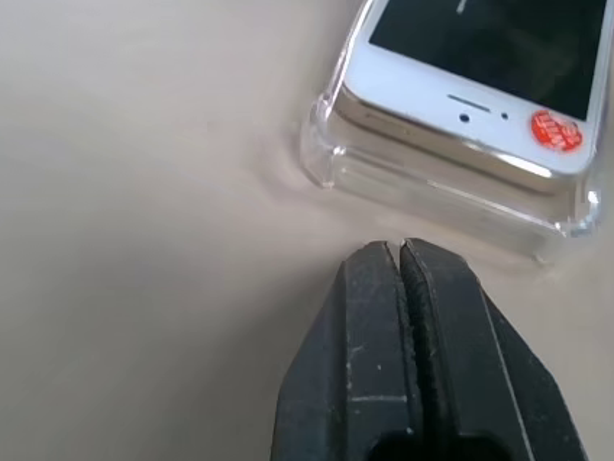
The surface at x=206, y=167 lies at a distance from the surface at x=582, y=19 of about 92 mm.
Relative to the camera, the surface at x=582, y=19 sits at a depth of 128 mm.
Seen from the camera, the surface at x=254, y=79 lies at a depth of 124 mm.
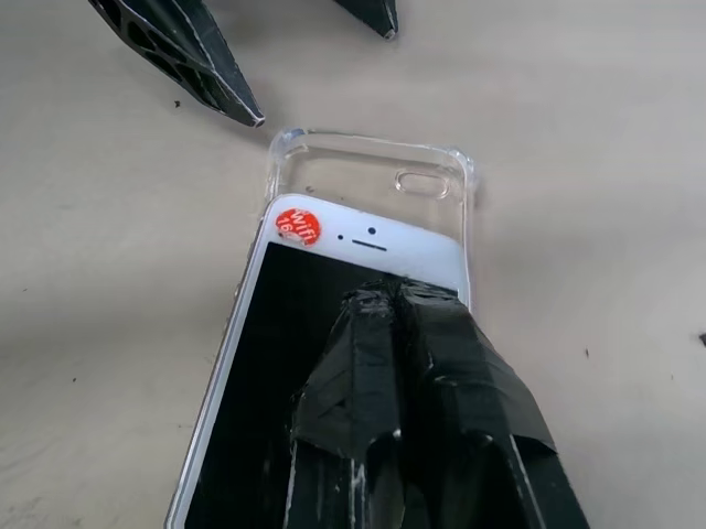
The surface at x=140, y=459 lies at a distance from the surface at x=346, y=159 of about 97 mm.
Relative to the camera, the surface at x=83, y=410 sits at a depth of 100 mm.
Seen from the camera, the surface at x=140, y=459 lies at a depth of 97 mm.
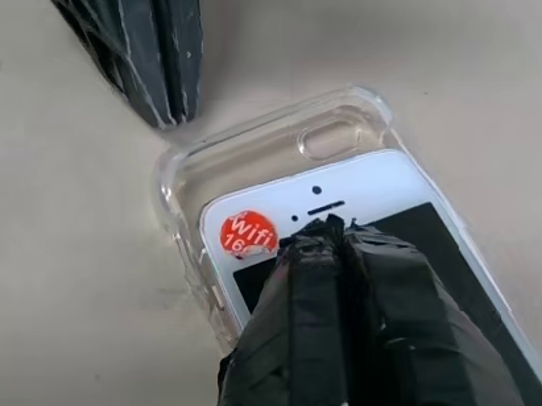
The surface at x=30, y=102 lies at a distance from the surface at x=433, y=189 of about 89 mm.
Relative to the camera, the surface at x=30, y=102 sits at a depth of 108 mm.
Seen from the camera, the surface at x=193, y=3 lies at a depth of 108 mm.
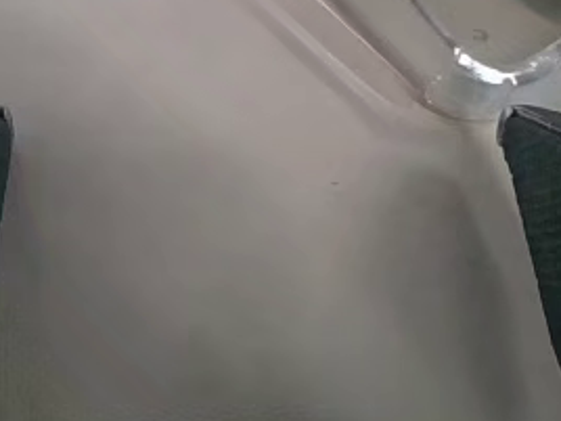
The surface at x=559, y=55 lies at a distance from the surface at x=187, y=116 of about 57 mm.
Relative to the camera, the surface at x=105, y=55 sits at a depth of 112 mm.
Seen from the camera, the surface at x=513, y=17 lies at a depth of 127 mm.
